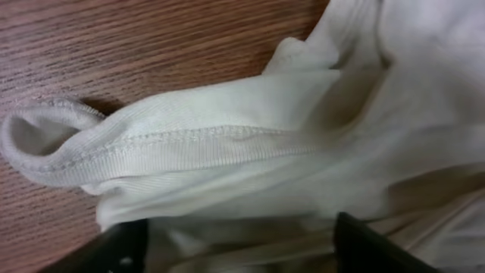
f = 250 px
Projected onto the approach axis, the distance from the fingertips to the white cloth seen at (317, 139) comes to 2 centimeters.
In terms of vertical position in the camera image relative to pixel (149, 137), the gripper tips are further down.
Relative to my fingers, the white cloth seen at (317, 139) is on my right.
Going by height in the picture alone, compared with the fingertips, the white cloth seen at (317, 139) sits higher.
